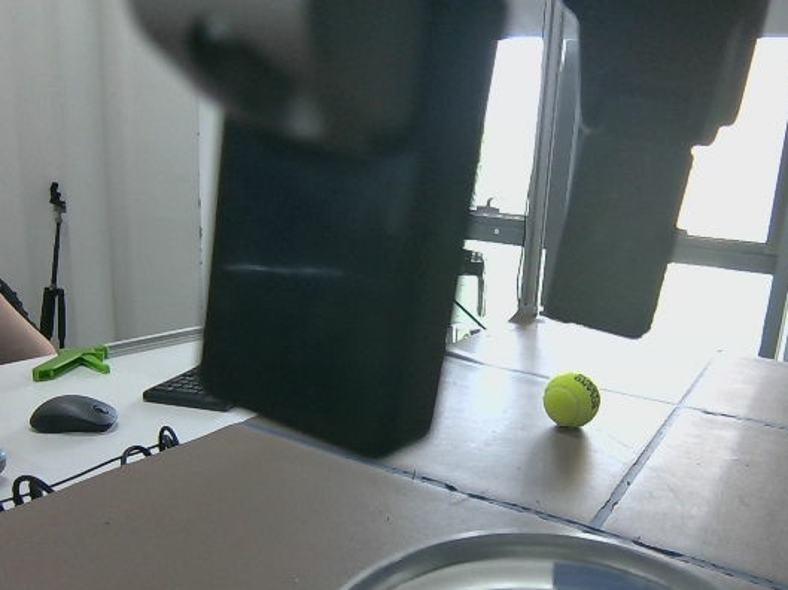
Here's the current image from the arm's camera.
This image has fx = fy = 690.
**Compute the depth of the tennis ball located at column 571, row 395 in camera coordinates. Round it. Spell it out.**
Thirty-one inches.

